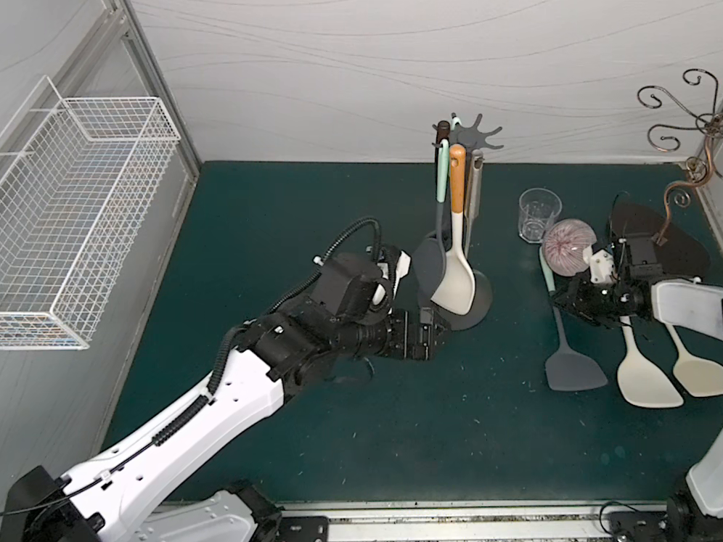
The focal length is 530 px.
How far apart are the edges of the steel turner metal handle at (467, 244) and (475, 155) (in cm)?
17.5
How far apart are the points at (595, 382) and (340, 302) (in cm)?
51.1
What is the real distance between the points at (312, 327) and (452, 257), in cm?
32.5
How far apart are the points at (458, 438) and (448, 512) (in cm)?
10.5
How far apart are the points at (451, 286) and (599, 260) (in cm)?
27.2
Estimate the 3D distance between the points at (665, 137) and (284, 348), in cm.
64.0
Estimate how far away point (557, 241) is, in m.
1.066
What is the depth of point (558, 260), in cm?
106.5
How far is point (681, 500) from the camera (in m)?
0.680
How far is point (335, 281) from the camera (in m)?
0.577
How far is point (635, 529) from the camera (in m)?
0.756
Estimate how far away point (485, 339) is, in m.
0.966
